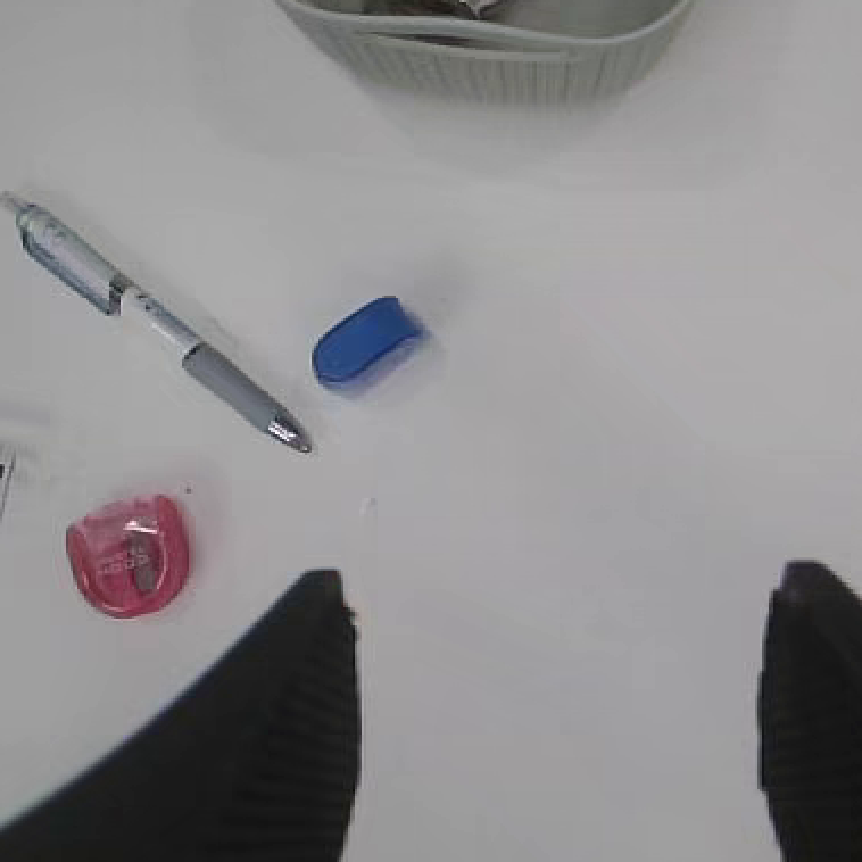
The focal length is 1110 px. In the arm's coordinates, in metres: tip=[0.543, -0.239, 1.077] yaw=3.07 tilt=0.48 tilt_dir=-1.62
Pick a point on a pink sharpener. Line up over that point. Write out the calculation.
Pink sharpener: pixel (128, 549)
Where the gripper would land: (547, 475)
Offset right in the image ~ -0.148 m
Offset up in the image ~ -0.024 m
Image right, in the arm's axes = (cos(yaw), sin(yaw)) = (cos(3.07), sin(3.07)) = (-0.997, 0.072)
Image up, in the arm's axes = (-sin(yaw), cos(yaw)) = (-0.072, -0.997)
Move = offset right * image right + offset up * image up = -0.148 * (-0.997, 0.072) + (-0.024) * (-0.072, -0.997) = (0.149, 0.013) m
New position = tip + move = (0.543, -0.239) + (0.149, 0.013) = (0.692, -0.226) m
Length of the move = sqrt(0.149**2 + 0.013**2) = 0.150 m
Lined up before moving (within 0.02 m)? 0.150 >= 0.02, so no
